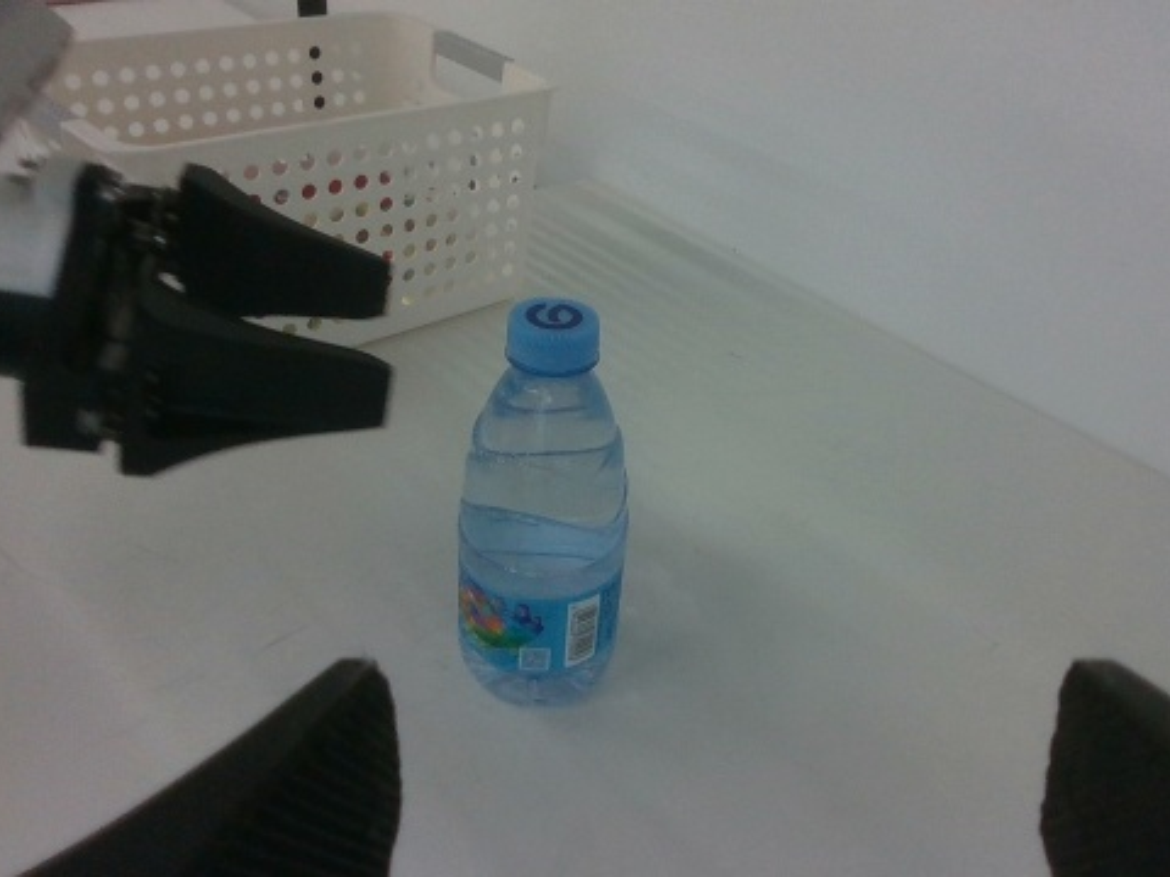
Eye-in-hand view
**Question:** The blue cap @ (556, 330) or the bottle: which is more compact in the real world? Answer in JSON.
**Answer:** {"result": "blue cap"}

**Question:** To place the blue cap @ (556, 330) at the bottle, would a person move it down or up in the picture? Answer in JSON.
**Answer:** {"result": "down"}

